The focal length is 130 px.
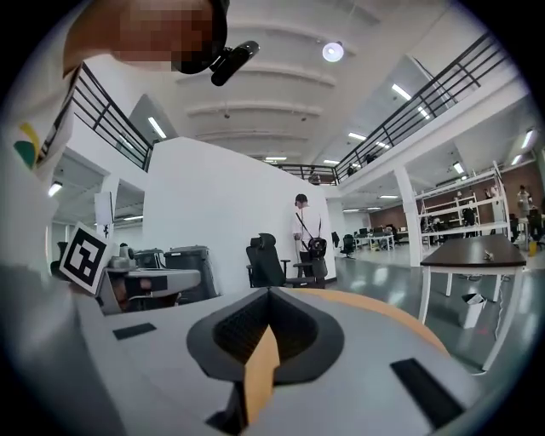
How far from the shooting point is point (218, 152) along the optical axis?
2611 mm

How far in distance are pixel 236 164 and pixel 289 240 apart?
2.011 meters

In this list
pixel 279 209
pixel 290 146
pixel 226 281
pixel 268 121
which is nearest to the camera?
pixel 226 281

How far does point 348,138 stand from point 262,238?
7434mm

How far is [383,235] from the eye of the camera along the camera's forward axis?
5.251m

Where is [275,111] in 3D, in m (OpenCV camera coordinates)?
(0.183, -4.843, 4.682)

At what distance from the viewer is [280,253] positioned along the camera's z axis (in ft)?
8.290

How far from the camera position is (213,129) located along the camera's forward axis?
4988 mm

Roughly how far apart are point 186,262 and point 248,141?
22.003 feet

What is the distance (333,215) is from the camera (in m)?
5.825

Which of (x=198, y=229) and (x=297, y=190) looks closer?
(x=198, y=229)

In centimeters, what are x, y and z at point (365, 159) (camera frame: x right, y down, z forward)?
(395.7, -258.0, 437.0)

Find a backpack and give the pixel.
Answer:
(318, 247)

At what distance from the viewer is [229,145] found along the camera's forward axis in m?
6.156

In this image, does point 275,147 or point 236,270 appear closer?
point 236,270

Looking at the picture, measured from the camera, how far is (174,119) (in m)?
3.069

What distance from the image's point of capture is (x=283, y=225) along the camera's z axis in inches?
103.91

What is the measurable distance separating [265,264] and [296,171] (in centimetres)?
461.5
